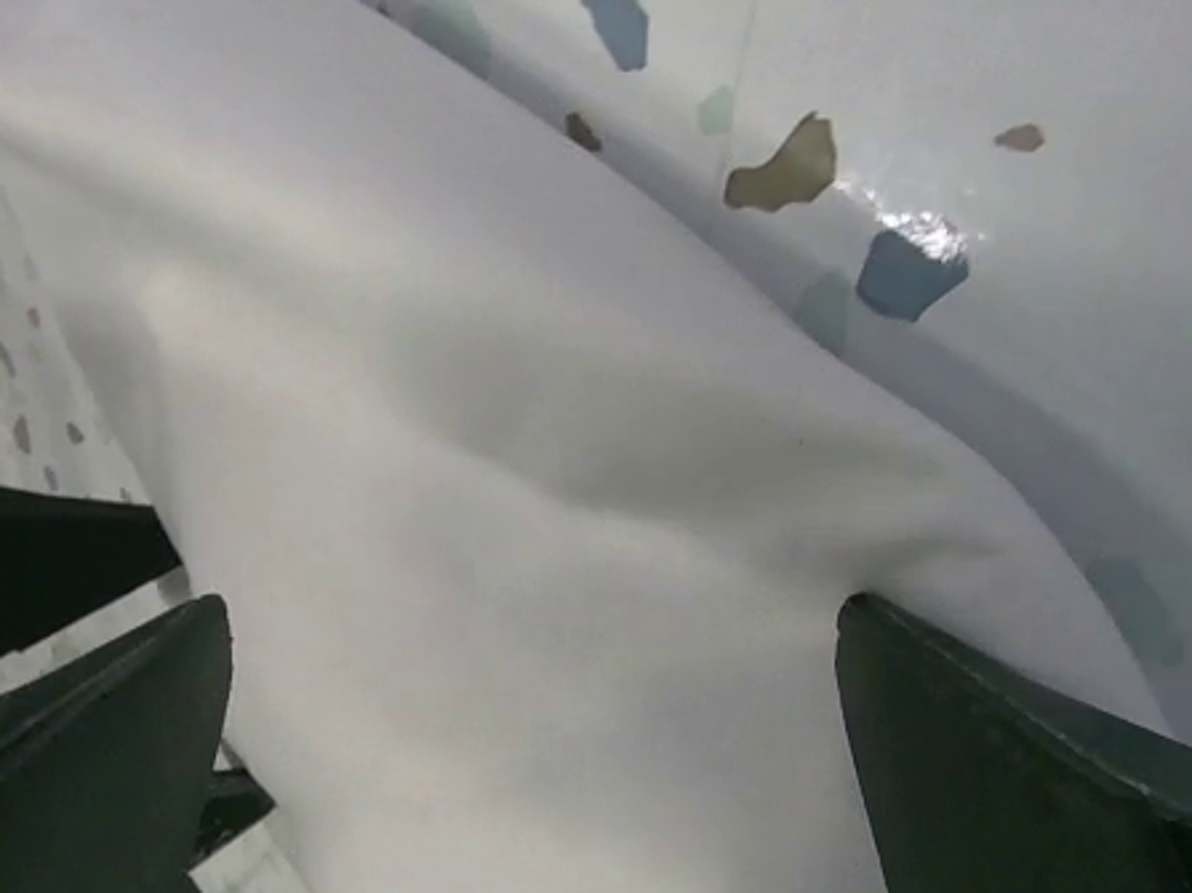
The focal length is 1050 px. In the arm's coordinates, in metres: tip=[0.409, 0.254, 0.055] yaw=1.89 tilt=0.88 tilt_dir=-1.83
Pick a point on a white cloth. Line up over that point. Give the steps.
White cloth: pixel (534, 505)
Going straight down, the gripper lands at: (628, 568)
Gap right in the image: about -0.017 m
Gap up in the image: about 0.006 m
Image right, in the arm's axes = (cos(yaw), sin(yaw)) = (cos(1.89), sin(1.89)) = (-0.314, 0.949)
Image up, in the arm's axes = (-sin(yaw), cos(yaw)) = (-0.949, -0.314)
Move = gap right * image right + gap up * image up = -0.017 * (-0.314, 0.949) + 0.006 * (-0.949, -0.314) = (0.000, -0.018) m
New position = tip + move = (0.409, 0.254) + (0.000, -0.018) = (0.409, 0.236) m
Distance to move = sqrt(0.000^2 + (-0.018)^2) = 0.018 m
Lined up before moving (within 0.02 m)? 0.018 < 0.02, so yes
